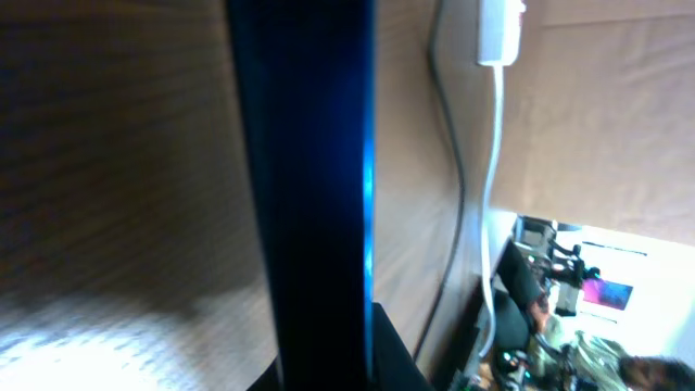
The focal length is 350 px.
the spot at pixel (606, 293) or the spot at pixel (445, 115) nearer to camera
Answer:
spot at pixel (445, 115)
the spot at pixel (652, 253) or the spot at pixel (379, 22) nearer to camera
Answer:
spot at pixel (379, 22)
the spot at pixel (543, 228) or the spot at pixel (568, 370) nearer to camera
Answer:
spot at pixel (568, 370)
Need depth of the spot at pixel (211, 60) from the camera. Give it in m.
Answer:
0.11
